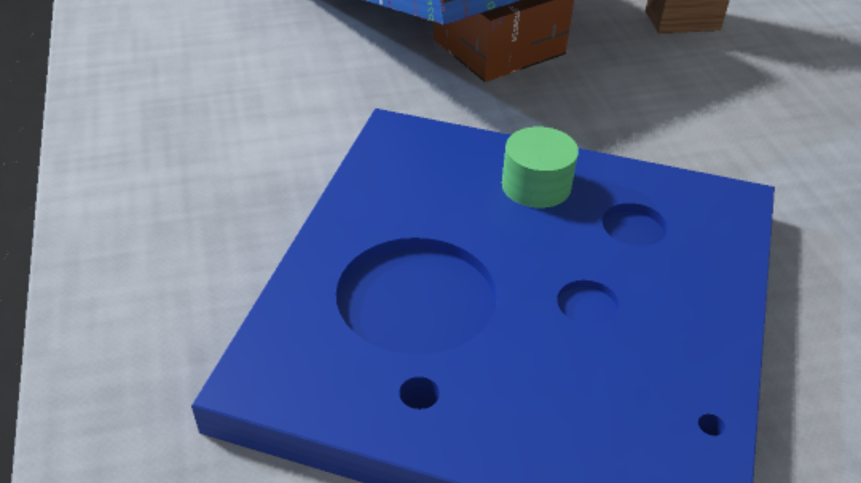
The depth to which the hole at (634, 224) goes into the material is 0.4 centimetres.
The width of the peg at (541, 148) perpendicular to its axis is 2.4 centimetres.
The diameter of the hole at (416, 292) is 5.0 centimetres.
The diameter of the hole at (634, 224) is 2.2 centimetres.
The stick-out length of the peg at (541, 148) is 1.6 centimetres.
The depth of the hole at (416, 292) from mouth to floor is 0.5 centimetres.
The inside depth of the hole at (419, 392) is 1.2 centimetres.
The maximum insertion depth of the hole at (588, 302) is 0.3 centimetres.
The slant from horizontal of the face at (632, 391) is 0 degrees.
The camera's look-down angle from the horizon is 43 degrees.
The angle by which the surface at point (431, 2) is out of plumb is 1 degree.
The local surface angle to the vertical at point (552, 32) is 0 degrees.
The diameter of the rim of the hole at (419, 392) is 1.1 centimetres.
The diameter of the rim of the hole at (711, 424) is 0.7 centimetres.
